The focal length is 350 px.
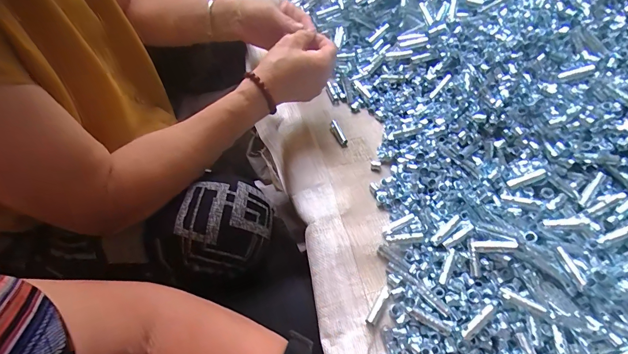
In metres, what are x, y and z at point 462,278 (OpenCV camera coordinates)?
(0.153, 0.105, 0.361)

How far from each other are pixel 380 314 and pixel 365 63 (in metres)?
0.382

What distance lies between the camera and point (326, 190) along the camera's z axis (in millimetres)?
435

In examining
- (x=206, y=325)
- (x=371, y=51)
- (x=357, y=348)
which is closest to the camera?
(x=206, y=325)

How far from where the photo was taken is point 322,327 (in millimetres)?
351

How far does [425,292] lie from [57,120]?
37.1 cm

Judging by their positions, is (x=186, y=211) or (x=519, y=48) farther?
(x=519, y=48)

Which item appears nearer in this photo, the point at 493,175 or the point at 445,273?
the point at 445,273

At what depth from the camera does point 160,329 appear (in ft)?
0.769

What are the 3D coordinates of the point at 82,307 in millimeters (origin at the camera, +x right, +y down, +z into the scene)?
(-148, 83, 224)

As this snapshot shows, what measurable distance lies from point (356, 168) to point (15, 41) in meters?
0.360

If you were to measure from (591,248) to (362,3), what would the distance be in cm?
46.8

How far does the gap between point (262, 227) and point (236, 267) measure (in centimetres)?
5.0

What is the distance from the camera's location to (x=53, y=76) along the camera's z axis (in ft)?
0.999

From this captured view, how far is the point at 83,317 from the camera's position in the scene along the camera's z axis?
0.219 m

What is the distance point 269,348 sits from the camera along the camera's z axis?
0.839 feet

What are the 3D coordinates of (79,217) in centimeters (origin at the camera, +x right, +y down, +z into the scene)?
(-24.1, 4.2, 36.0)

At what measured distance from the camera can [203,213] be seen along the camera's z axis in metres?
0.356

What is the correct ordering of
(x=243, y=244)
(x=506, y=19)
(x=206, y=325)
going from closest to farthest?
(x=206, y=325), (x=243, y=244), (x=506, y=19)

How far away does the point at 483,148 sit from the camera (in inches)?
16.87

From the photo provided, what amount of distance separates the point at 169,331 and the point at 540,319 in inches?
12.65

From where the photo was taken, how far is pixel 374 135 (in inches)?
19.72

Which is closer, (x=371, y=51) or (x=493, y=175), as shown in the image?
(x=493, y=175)
